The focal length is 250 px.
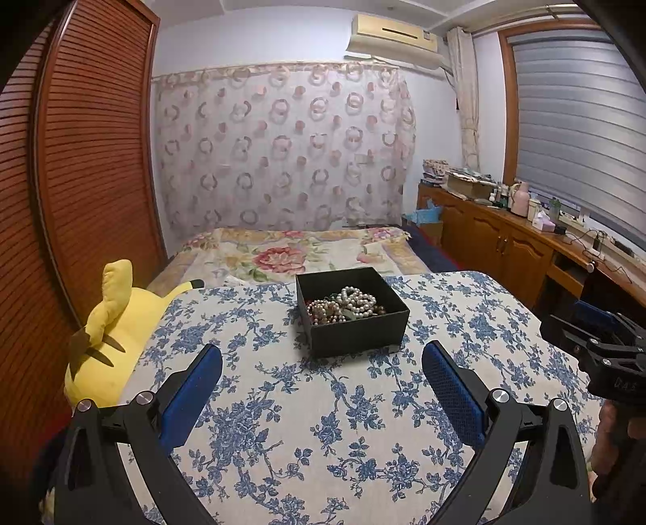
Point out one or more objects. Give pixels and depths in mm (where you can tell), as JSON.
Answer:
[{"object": "louvred wooden wardrobe", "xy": [81, 161]}, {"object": "black open box", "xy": [363, 329], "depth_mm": 294}, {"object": "floral cover", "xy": [291, 254], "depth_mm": 1261}, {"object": "wooden cabinet", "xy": [504, 238], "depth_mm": 1252}, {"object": "yellow plush toy", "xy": [113, 335], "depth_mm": 411}]

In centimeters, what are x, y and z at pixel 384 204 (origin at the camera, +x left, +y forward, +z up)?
(-58.1, 222.7, 66.0)

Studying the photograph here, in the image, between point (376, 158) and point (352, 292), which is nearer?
point (352, 292)

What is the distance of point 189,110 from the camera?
5.012 feet

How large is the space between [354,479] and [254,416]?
0.121 metres

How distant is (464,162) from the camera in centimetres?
183.2

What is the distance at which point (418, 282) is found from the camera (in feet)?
1.556

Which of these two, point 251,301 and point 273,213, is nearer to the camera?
point 251,301

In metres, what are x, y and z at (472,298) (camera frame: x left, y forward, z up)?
(-0.293, 0.420, -0.046)

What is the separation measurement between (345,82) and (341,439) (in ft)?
7.633

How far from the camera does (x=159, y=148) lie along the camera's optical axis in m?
1.616

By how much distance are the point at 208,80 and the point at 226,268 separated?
1720 millimetres

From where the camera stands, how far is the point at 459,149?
202.8 centimetres

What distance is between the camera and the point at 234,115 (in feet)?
5.416

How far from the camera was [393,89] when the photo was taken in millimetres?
1708

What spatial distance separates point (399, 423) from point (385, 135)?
2.239 m

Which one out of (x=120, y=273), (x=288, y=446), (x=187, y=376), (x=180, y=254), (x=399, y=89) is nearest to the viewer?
(x=187, y=376)

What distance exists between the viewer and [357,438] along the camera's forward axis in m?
0.206
